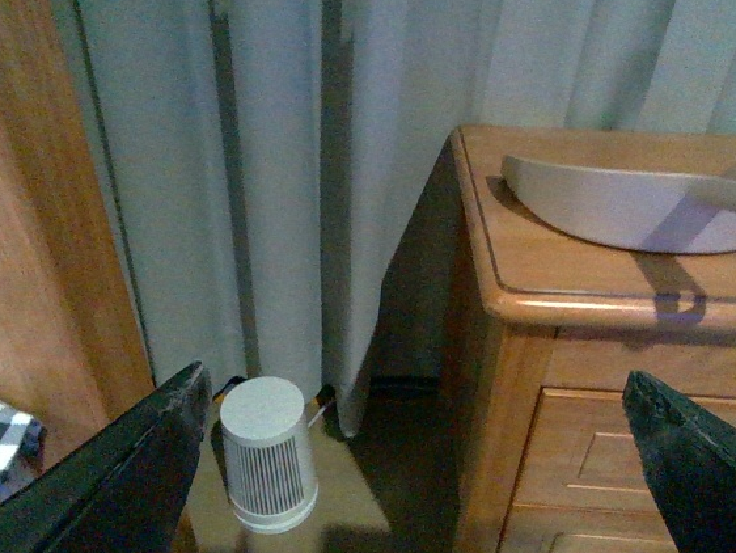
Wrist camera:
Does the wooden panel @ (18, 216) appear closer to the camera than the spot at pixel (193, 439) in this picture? No
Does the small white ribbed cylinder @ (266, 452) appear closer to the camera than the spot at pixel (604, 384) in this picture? No
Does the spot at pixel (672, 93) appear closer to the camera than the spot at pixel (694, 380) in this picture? No
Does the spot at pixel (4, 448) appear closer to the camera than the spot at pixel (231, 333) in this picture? Yes
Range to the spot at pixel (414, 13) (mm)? That's 616 mm.
